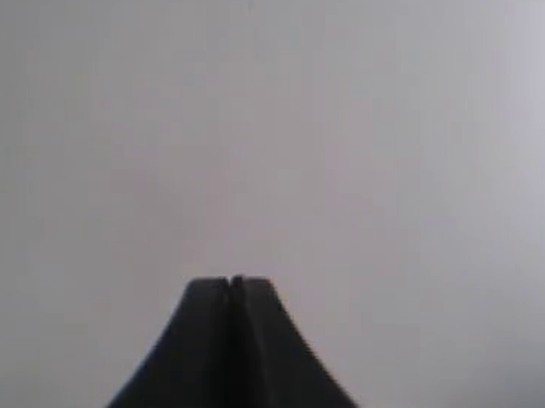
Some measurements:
> Based on this photo, what's the distance between point [321, 201] and the wall located at [202, 36]? No need to be exact.
26 cm
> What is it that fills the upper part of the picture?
It is a plain, pale grey surface that looks like a wall.
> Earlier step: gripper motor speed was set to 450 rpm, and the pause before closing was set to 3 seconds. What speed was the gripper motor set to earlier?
450 rpm
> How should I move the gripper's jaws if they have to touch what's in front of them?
Bring them forward slowly and stop at the first light contact so nothing gets scratched or dented.
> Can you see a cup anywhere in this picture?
No, there is no cup in view.
